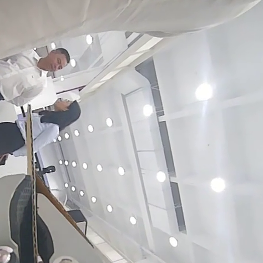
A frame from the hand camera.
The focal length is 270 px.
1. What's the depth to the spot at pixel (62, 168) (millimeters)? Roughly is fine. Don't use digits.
six thousand nine hundred three millimetres
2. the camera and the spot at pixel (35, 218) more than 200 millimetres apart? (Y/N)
N
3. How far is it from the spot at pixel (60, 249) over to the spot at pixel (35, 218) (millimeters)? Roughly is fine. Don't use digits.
twenty-four millimetres
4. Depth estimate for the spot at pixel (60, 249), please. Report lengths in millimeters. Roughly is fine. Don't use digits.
eighty-nine millimetres
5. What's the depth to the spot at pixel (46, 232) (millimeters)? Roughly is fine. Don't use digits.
ninety-eight millimetres
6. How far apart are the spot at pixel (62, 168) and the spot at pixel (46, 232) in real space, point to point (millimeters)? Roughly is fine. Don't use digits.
seven thousand fifty-five millimetres
